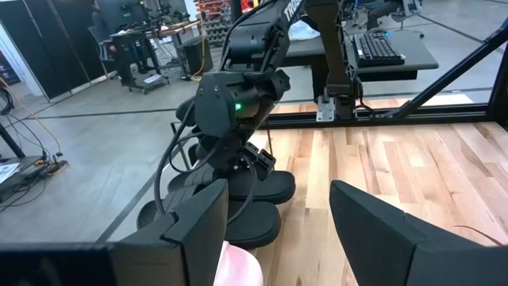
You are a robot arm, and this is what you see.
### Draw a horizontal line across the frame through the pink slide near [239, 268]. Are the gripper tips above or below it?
above

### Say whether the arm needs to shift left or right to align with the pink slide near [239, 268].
left

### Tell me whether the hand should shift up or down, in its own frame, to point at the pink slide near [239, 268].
down

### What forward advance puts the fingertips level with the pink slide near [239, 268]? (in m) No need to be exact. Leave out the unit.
0.17

